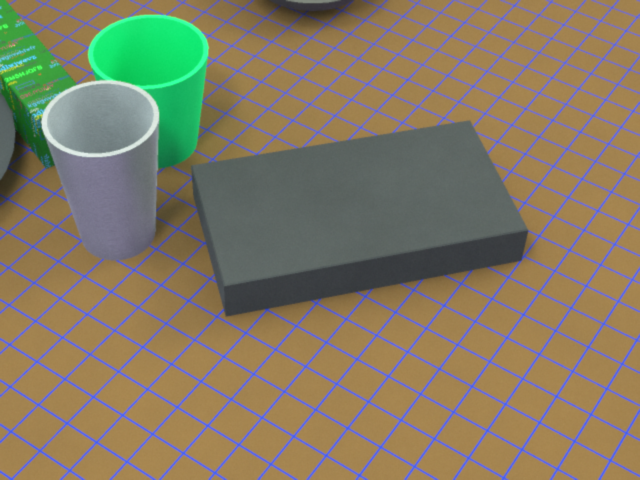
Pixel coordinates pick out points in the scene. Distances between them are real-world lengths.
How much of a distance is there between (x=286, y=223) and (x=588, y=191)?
21.8cm

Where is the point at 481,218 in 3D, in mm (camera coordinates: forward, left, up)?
(726, -102, 14)

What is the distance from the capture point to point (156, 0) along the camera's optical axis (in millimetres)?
926

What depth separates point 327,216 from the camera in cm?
72.3

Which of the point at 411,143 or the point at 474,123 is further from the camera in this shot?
the point at 474,123

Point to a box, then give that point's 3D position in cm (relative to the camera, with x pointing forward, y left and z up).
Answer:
(354, 216), at (72.4, -2.2, 1.5)

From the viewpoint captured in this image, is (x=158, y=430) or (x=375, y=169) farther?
(x=375, y=169)

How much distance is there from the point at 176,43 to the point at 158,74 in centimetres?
3.0

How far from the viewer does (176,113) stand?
0.754 m

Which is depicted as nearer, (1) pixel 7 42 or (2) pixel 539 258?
(2) pixel 539 258

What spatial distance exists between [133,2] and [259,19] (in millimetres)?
104

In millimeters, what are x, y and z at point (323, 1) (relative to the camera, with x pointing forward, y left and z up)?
(885, -3, 184)

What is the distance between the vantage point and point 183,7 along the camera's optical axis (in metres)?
0.921

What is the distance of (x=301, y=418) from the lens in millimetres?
656

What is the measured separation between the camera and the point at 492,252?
727mm

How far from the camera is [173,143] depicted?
776 millimetres

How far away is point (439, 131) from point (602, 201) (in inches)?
4.77

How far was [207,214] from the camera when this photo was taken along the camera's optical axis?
28.43 inches
